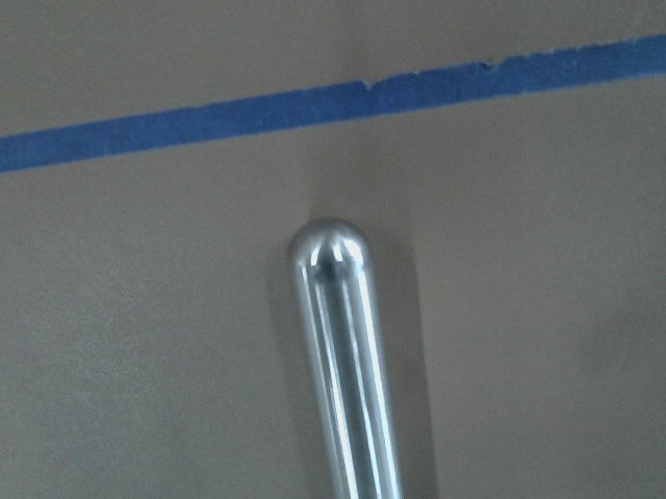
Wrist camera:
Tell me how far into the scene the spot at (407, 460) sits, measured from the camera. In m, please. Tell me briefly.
Looking through the camera, the spot at (407, 460) is about 0.183 m away.
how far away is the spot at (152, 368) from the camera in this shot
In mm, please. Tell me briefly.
The spot at (152, 368) is at a depth of 169 mm.
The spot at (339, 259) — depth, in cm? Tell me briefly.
Along the camera's viewing axis, the spot at (339, 259) is 14.0 cm out.
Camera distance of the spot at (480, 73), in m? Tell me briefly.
The spot at (480, 73) is at a depth of 0.128 m.
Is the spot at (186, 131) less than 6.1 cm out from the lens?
No
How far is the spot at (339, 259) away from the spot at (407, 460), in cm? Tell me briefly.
The distance from the spot at (339, 259) to the spot at (407, 460) is 9.2 cm.
